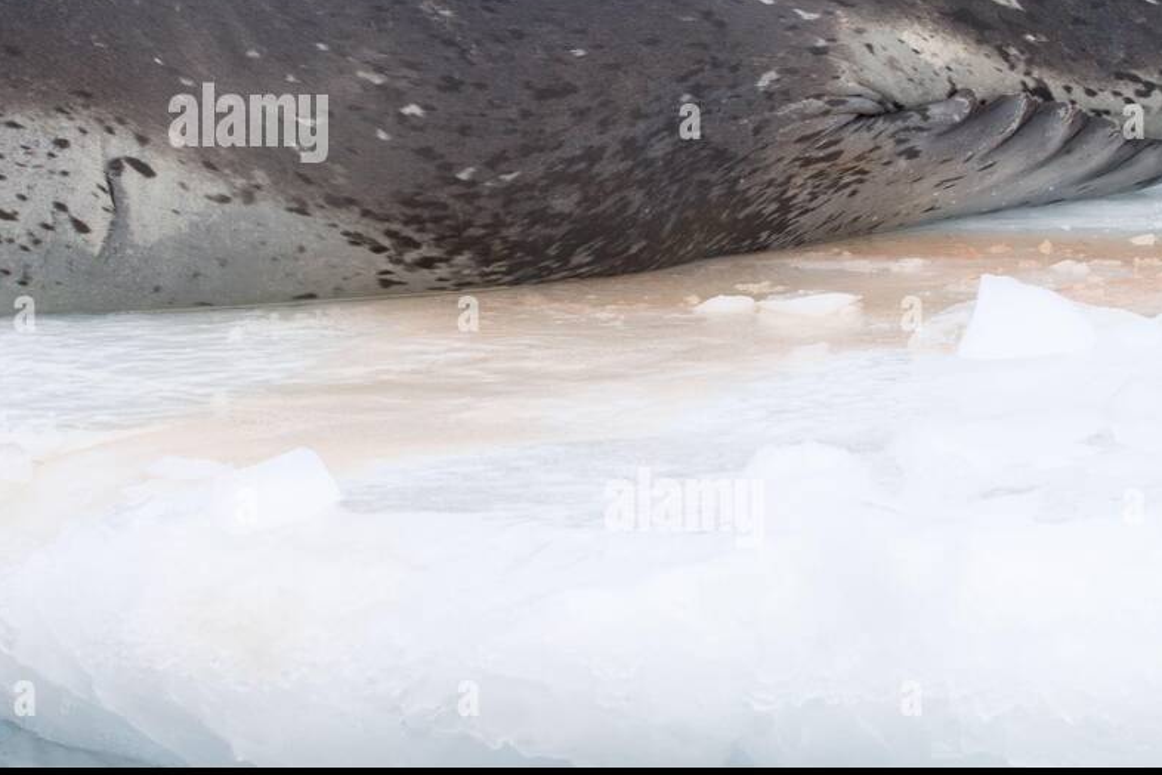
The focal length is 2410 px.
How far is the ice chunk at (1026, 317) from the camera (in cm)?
296.5
